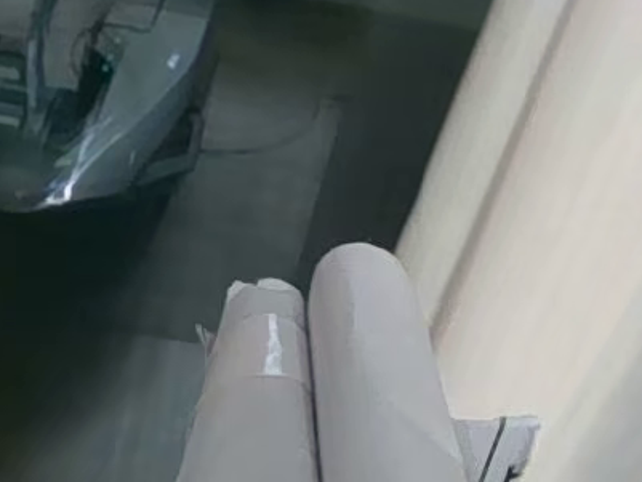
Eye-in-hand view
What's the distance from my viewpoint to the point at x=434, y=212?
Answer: 48 cm
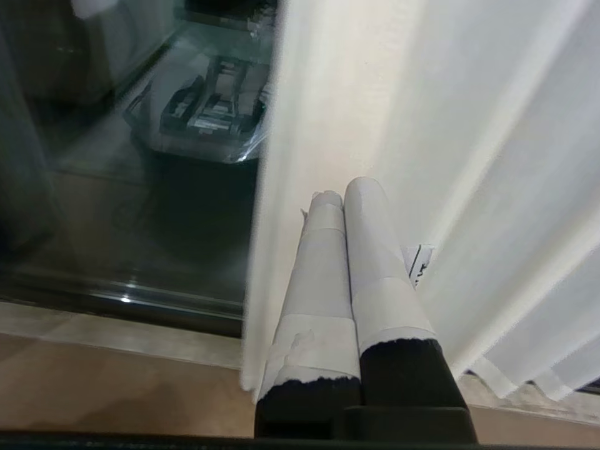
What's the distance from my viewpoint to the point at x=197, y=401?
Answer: 92 cm
